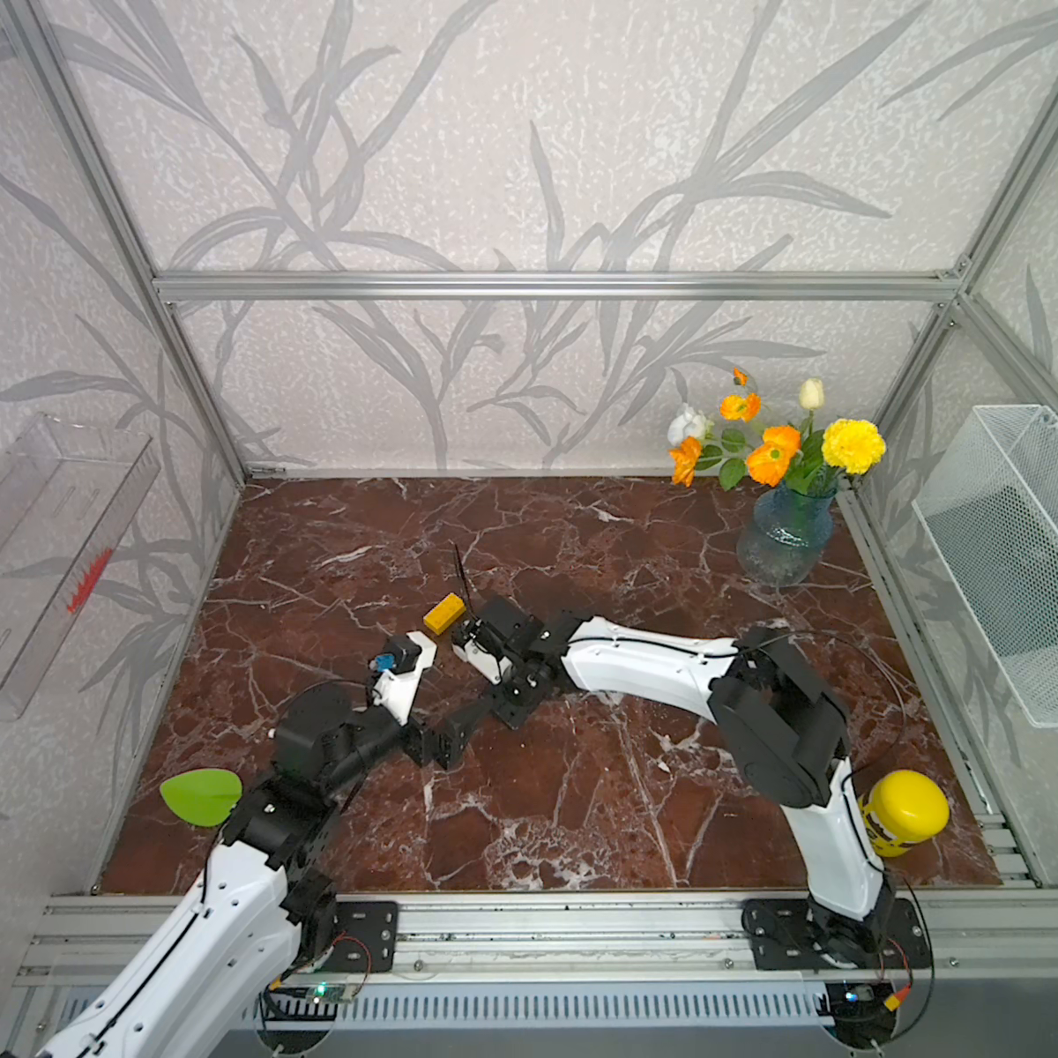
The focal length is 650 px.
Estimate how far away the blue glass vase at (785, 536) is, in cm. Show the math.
Actual span: about 12.8 cm
Edge pixels: (742, 531), (828, 542)
Apparent span = sqrt((828 - 742)^2 + (542 - 531)^2) = 87 px
Depth = focal length * actual span / apparent span = 650 * 12.8 / 87 = 95.6 cm
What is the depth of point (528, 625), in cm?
74.9
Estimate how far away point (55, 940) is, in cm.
76.7
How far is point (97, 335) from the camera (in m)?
0.874
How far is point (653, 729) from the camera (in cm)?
91.6
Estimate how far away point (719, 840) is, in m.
0.825
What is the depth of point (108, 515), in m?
0.694
